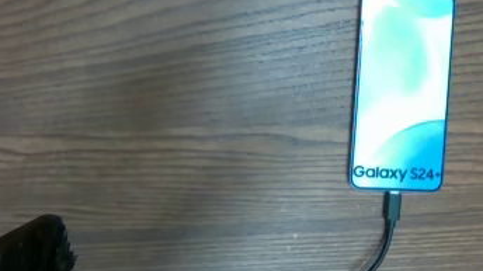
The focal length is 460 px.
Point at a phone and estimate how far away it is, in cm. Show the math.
Pixel: (406, 37)
Edge pixels: (355, 85), (446, 92)
Apparent size = √((446 − 355)² + (92 − 85)²) = 91 px
Real size ≈ 7.3 cm
Depth = focal length × real size / apparent size = 460 × 7.3 / 91 = 36.9 cm
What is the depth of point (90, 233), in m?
0.327
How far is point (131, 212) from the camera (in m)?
0.332
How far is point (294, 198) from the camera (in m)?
0.349
